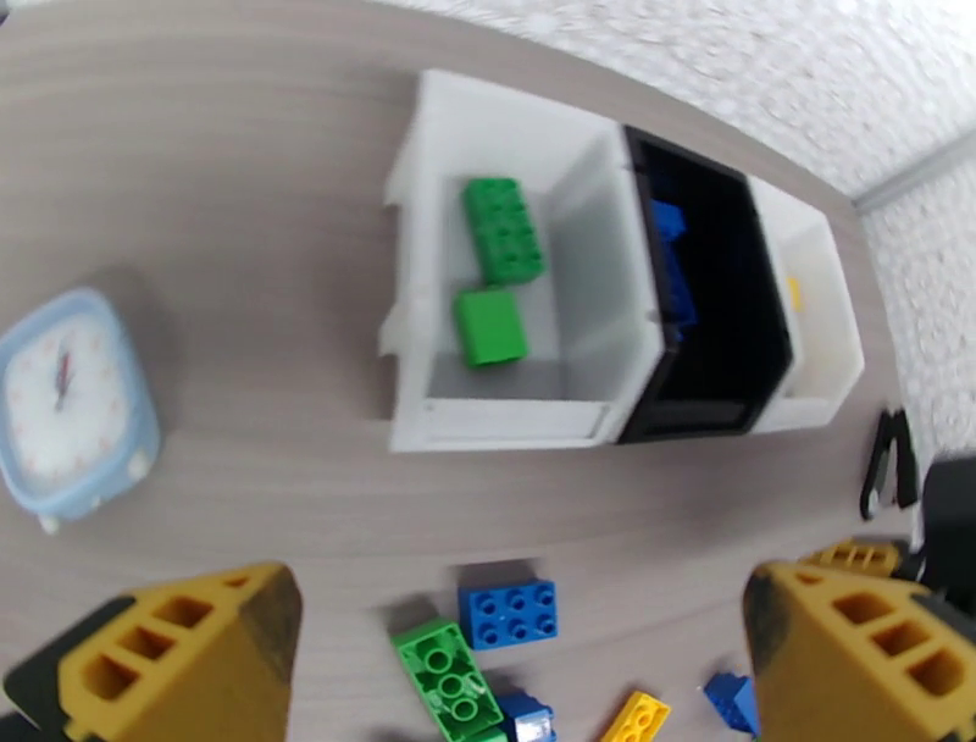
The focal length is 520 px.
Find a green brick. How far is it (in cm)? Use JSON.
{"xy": [486, 313], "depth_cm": 27.3}
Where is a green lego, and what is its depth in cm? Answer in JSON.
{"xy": [434, 655], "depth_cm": 21.4}
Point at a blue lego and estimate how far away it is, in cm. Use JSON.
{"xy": [516, 614], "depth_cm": 23.2}
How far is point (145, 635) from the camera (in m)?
0.06
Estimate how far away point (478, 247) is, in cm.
29.5
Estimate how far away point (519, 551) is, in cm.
26.2
